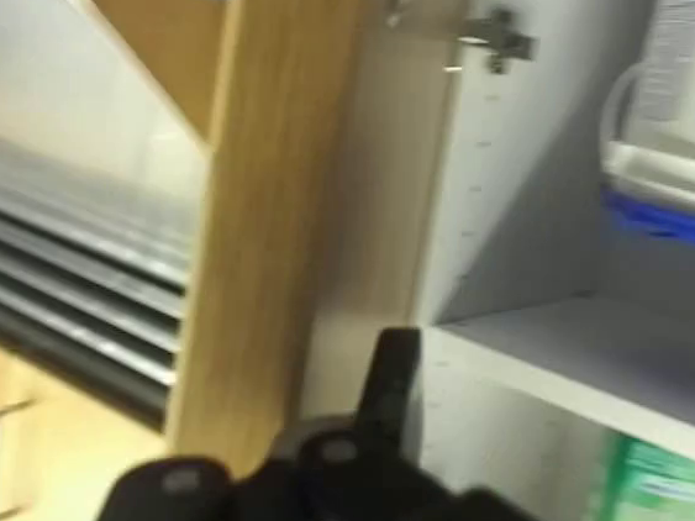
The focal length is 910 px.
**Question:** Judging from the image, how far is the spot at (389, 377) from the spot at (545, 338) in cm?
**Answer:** about 53.1 centimetres

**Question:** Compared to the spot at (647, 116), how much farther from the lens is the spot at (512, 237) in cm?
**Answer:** about 13.5 centimetres

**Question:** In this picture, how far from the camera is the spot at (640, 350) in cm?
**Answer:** about 66.0 centimetres

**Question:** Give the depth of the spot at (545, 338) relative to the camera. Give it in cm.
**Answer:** about 64.9 centimetres

